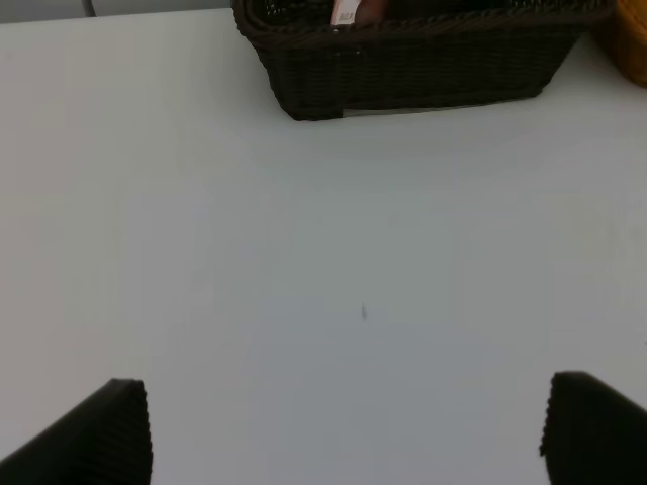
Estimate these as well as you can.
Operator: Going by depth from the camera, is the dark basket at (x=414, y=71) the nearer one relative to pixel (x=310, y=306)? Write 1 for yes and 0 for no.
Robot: 0
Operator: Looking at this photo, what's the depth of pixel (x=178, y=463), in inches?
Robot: 14.8 in
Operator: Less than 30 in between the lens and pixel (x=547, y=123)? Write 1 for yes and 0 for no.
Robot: 1
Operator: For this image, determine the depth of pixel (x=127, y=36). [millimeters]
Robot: 614 mm
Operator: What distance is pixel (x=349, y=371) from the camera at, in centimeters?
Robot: 40.9 cm
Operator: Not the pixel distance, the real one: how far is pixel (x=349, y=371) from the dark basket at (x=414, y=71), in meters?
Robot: 0.258 m
